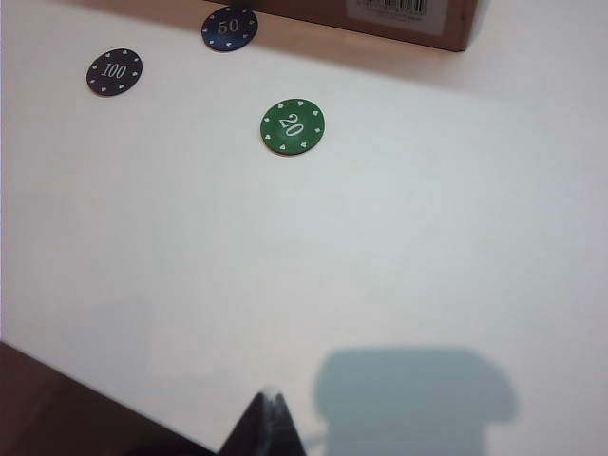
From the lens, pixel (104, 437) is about 20.7 centimeters away.
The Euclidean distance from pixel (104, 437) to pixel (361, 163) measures 19.0 centimeters.
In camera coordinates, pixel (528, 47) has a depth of 25.9 centimeters.
